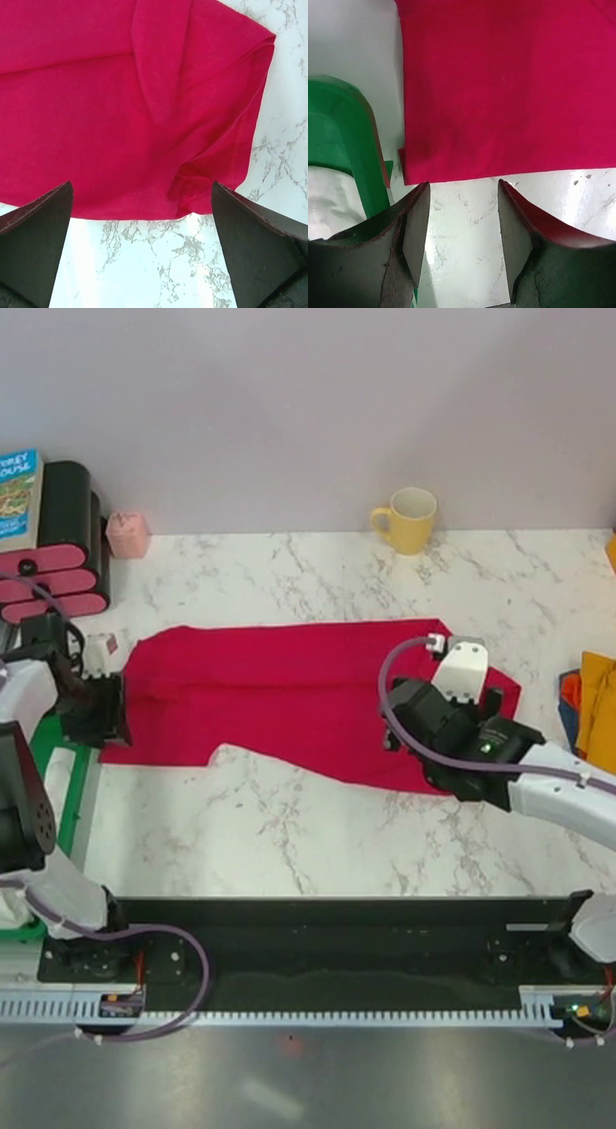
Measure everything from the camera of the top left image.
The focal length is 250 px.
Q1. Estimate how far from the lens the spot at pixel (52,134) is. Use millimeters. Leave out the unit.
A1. 286

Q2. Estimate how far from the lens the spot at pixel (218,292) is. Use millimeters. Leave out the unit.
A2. 281

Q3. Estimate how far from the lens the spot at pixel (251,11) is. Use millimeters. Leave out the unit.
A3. 305

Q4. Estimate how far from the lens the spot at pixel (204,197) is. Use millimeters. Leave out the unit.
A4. 267

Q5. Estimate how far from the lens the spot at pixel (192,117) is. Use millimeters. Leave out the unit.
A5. 290

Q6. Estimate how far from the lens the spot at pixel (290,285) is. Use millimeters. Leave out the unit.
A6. 71

